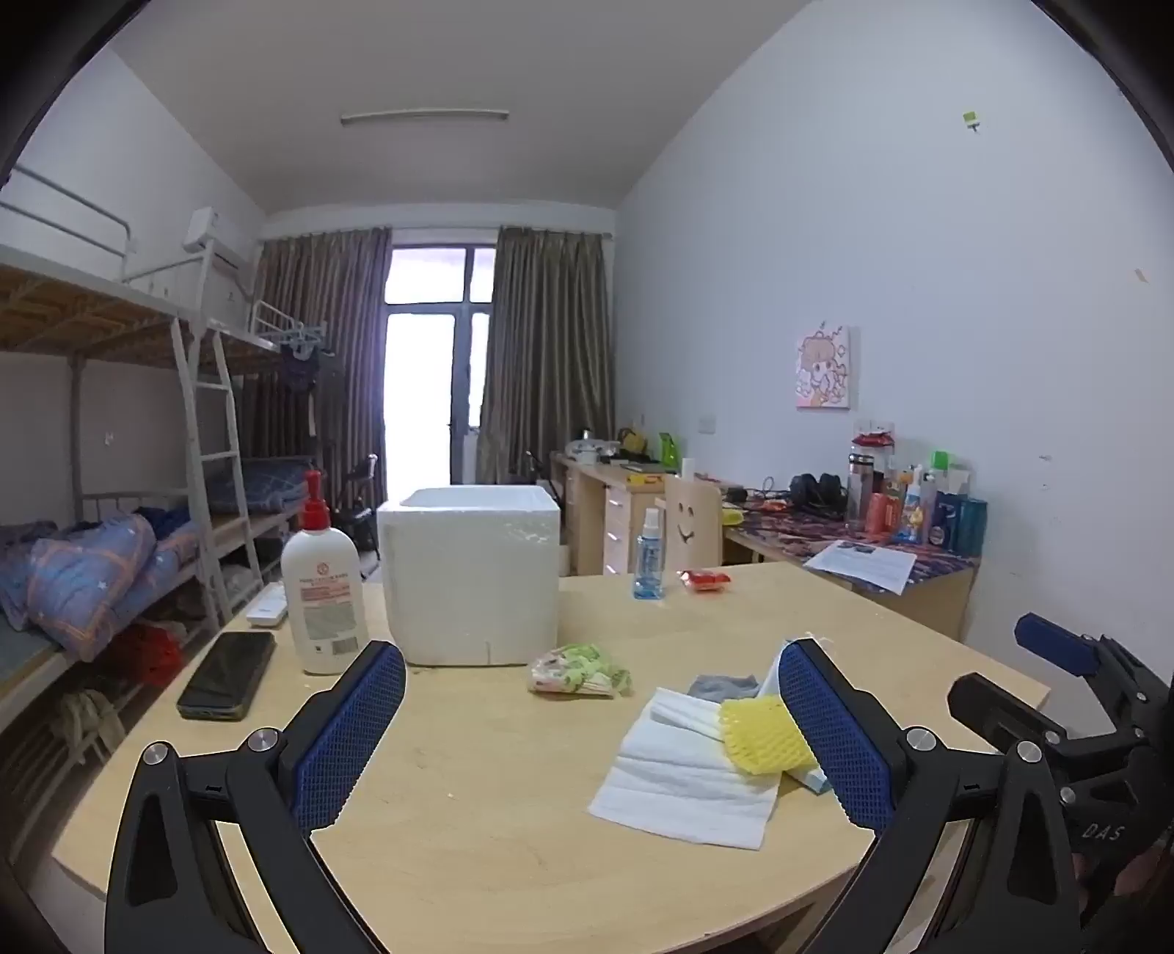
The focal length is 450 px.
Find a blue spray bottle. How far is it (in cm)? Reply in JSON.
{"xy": [650, 557], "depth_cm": 64.3}
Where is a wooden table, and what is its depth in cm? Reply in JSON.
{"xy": [476, 821], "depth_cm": 23.5}
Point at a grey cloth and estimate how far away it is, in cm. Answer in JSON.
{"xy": [723, 687], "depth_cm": 40.7}
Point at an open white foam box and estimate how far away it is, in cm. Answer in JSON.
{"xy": [469, 572], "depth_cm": 40.9}
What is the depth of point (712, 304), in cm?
221.1
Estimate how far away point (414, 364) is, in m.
3.539
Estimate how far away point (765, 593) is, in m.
0.731
